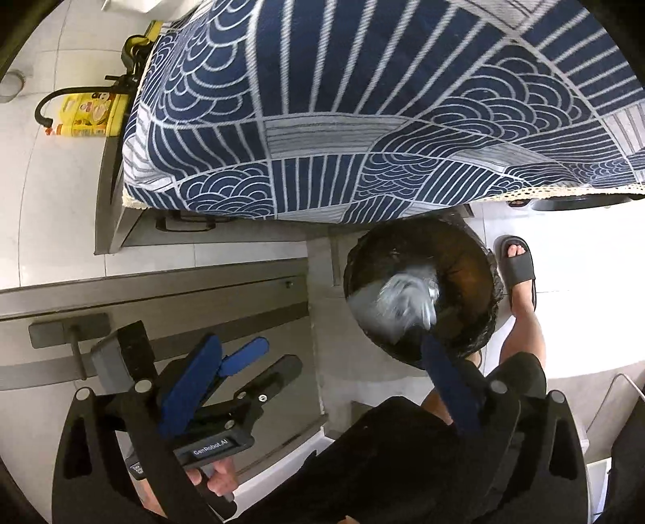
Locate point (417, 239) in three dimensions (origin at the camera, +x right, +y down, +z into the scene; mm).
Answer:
(166, -48, 395)

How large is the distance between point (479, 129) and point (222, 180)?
6.96 inches

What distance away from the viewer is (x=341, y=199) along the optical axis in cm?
23.2

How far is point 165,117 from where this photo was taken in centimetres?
8.7

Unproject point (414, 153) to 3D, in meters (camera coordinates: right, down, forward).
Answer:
(0.076, -0.090, 0.172)

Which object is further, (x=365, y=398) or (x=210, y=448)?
(x=365, y=398)

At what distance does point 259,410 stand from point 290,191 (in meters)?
0.172

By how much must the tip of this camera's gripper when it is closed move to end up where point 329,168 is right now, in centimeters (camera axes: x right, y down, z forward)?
(0.7, -11.5, 5.6)

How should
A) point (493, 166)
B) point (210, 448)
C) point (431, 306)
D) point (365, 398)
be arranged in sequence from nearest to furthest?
1. point (210, 448)
2. point (493, 166)
3. point (431, 306)
4. point (365, 398)

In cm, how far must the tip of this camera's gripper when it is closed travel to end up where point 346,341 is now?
99.5

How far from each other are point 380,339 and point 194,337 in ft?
1.982

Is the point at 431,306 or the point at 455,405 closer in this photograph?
the point at 455,405

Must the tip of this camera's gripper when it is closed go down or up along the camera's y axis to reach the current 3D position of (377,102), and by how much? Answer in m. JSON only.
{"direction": "up", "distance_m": 0.107}

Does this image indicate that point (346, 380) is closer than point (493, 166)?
No

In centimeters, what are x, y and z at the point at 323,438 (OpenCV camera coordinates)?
(2.4, 95.8, 114.3)

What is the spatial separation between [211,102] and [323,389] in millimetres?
1332

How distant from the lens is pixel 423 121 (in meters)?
0.102

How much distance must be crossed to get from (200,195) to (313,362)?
1149 mm

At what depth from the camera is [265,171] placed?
17.5 centimetres

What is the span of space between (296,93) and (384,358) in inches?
40.81

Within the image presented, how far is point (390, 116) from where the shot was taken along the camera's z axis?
9.9cm

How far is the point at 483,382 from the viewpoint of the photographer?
66 millimetres

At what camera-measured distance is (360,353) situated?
40.77 inches

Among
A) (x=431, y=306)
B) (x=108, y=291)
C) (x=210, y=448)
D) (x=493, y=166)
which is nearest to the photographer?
(x=210, y=448)

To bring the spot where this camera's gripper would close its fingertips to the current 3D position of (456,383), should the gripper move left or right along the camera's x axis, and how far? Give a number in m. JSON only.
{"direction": "right", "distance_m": 0.049}

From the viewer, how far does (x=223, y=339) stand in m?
0.799

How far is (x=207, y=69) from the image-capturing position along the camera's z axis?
0.062 metres
